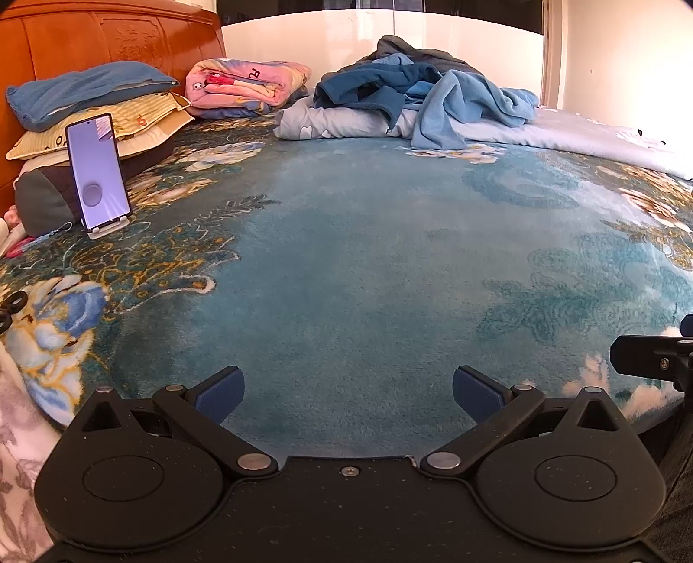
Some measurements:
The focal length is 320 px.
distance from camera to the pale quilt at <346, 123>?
The pale quilt at <346, 123> sits 588 mm from the camera.
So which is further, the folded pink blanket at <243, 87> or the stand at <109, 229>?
Measured from the camera, the farther of the folded pink blanket at <243, 87> and the stand at <109, 229> is the folded pink blanket.
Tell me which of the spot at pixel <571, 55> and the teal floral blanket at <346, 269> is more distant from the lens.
Of the spot at pixel <571, 55> and the teal floral blanket at <346, 269>, the one farther from the camera is the spot at pixel <571, 55>.
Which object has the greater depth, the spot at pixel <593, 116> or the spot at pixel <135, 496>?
Between the spot at pixel <135, 496> and the spot at pixel <593, 116>, the one that lies farther from the camera is the spot at pixel <593, 116>.
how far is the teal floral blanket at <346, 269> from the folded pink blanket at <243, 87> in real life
The distance separating the folded pink blanket at <243, 87> and the teal floral blanket at <346, 269> is roughly 1085 mm.
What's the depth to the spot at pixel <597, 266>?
The depth of the spot at pixel <597, 266> is 233 mm.
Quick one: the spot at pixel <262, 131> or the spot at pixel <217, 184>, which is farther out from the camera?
Of the spot at pixel <217, 184> and the spot at pixel <262, 131>, the more distant from the viewpoint is the spot at pixel <262, 131>.
